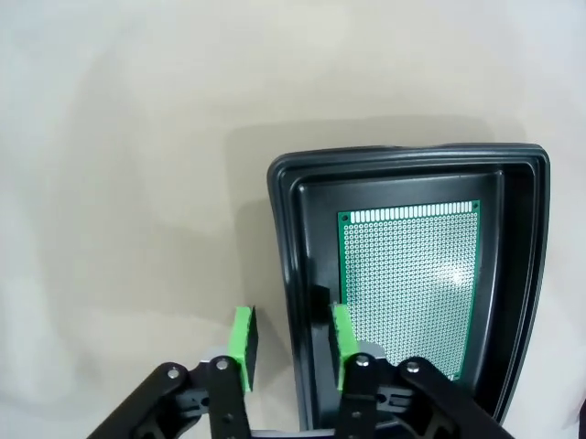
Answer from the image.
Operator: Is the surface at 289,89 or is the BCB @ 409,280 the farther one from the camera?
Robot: The BCB @ 409,280.
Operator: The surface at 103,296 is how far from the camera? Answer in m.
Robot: 0.159 metres.
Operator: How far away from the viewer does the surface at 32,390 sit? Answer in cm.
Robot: 17.1 centimetres.
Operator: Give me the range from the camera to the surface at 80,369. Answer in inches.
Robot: 6.6 inches.
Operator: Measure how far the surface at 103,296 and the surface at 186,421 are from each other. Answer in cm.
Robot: 9.6 centimetres.
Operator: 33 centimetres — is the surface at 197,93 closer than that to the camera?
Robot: Yes.
